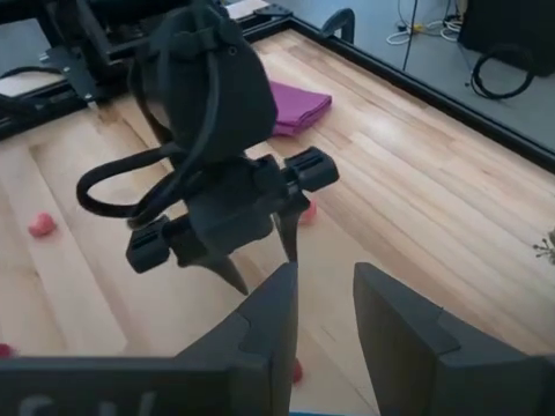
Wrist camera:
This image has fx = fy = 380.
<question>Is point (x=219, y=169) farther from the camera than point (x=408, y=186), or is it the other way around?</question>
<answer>Point (x=408, y=186)</answer>
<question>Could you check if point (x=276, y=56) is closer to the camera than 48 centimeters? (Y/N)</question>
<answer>N</answer>
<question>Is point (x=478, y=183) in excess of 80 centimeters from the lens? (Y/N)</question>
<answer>N</answer>
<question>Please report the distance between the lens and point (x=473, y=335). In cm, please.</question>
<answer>6.3 centimeters</answer>
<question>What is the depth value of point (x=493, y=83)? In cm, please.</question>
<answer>204.8 centimeters</answer>
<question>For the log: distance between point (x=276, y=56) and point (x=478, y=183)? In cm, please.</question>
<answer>42.7 centimeters</answer>
